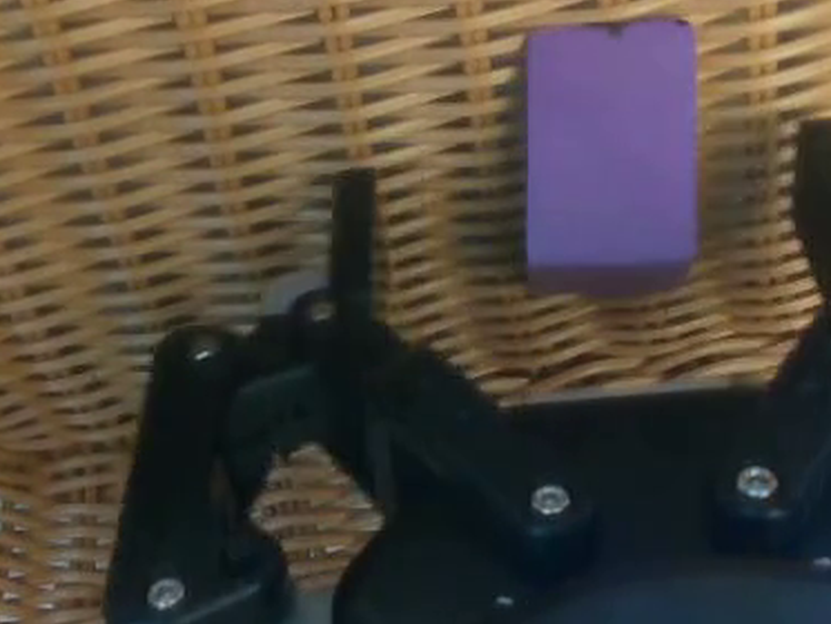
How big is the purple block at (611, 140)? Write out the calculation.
Physical size ≈ 5.0 cm
Edges: (611, 27), (611, 295)
Apparent size = 295 - 27 = 268 px
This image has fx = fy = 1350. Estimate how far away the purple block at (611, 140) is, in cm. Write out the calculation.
Depth = focal length * physical size / apparent size = 1350 * 5.0 / 268 = 25.2 cm
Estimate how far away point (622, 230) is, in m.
0.243
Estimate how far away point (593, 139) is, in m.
0.242
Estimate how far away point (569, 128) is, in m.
0.243
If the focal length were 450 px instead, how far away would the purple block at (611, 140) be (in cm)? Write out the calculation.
Depth = focal length * physical size / apparent size = 450 * 5.0 / 268 = 8.4 cm
